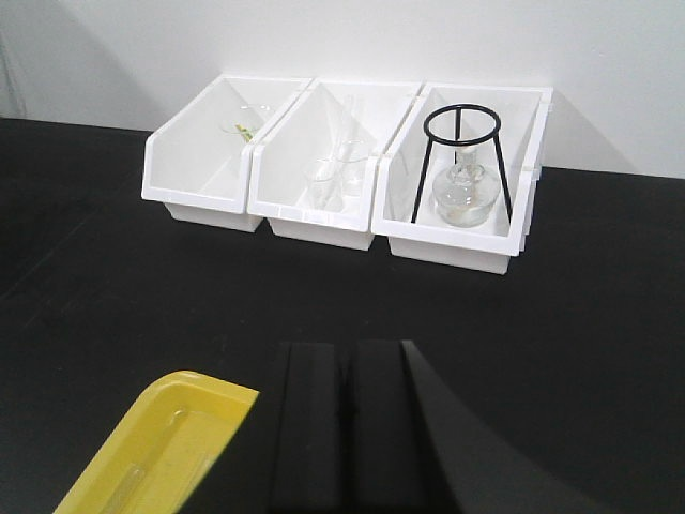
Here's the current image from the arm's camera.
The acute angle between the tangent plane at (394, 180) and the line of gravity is 5 deg.
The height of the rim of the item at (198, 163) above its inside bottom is 0.107 meters.
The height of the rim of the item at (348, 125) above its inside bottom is 0.106 meters.
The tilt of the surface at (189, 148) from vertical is 4 deg.
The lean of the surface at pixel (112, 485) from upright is 24 deg.
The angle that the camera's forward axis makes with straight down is 47 deg.
